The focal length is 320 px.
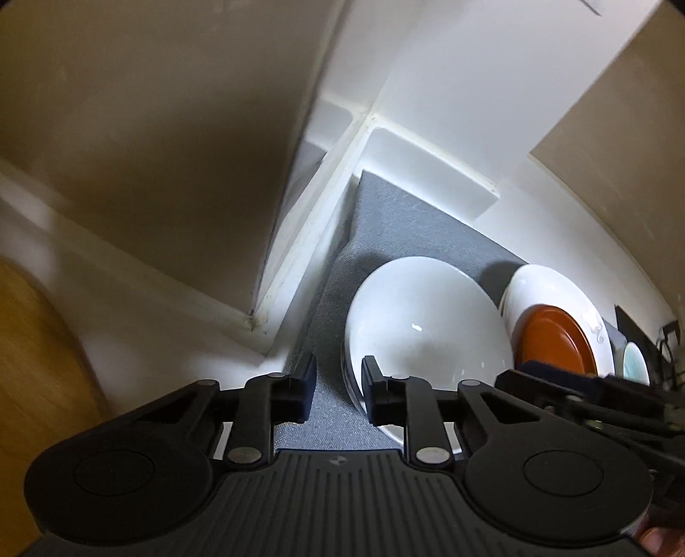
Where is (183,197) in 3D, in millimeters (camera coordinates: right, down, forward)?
(-55, -32, 102)

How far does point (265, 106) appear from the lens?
6.5 cm

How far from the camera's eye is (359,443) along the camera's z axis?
0.620ft

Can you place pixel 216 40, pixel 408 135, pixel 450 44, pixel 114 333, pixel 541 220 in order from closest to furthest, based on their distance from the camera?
pixel 216 40, pixel 114 333, pixel 450 44, pixel 408 135, pixel 541 220

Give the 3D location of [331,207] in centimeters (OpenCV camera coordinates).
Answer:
(-0.6, -5.3, 20.7)

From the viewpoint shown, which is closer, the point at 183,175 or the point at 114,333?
the point at 183,175

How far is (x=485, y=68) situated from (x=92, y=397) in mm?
371

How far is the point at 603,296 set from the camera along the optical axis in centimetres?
40.2

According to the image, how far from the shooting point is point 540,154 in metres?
0.37

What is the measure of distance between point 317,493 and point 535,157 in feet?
1.62

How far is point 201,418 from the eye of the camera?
7.3 cm

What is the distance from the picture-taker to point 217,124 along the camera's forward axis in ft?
0.24

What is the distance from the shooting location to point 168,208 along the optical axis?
10.9cm

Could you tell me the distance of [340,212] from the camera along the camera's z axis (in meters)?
0.25

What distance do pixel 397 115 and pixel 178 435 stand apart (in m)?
0.30

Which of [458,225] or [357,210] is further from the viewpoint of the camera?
[458,225]

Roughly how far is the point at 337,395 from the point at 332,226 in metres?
0.12

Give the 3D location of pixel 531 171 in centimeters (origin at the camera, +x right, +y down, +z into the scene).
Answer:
(27.9, -17.0, 38.7)

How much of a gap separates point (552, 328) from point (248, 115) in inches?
12.97

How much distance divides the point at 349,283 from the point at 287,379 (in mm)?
130

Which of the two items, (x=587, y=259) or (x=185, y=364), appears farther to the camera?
(x=587, y=259)

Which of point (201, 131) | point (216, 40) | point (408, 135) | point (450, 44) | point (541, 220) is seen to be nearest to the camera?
point (216, 40)

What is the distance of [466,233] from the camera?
30.3 cm
